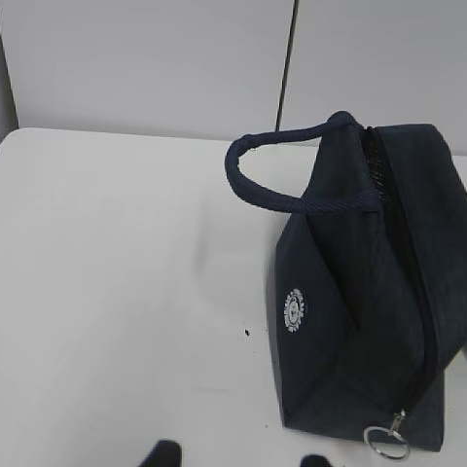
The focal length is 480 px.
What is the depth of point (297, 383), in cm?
40.3
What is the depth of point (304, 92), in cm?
72.6
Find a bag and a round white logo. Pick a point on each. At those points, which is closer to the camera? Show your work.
Bag: at (389, 267), depth: about 32.6 cm
Round white logo: at (294, 304), depth: about 43.7 cm
Comparison: 32.6 < 43.7
Closer: bag
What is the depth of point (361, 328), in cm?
33.1
